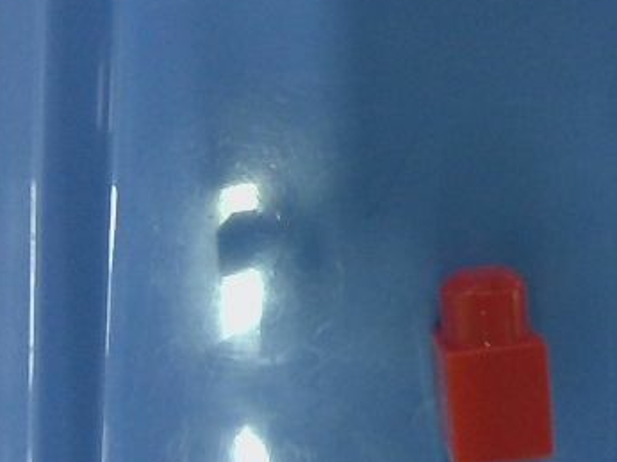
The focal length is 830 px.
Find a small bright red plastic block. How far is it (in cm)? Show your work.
Location: (494, 393)
Opposite edges: (441, 372), (547, 360)
Size in the image = sqrt((547 - 441)^2 + (372 - 360)^2) = 107 px
Physical size: about 3.3 cm
Distance from the camera = focal length * physical size / size in the image = 830 * 3.3 / 107 = 25.6 cm
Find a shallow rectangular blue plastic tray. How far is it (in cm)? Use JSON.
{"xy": [295, 68], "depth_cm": 26.9}
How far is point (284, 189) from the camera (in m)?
0.28
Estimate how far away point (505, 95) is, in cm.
27.8
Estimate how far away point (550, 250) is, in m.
0.29
